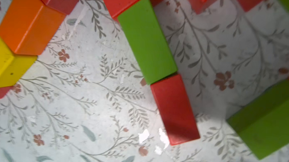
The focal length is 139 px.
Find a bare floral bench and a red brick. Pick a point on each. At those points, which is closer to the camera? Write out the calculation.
Bare floral bench: at (62, 114), depth ≈ 18.2 cm
Red brick: at (175, 108), depth ≈ 12.4 cm
Comparison: 12.4 < 18.2
Answer: red brick
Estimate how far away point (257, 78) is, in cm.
13.1
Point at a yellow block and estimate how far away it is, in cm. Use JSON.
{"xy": [0, 63], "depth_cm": 15.0}
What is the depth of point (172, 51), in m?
0.141
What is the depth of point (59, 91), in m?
0.176
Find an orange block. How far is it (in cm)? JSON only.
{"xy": [29, 19], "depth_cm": 13.2}
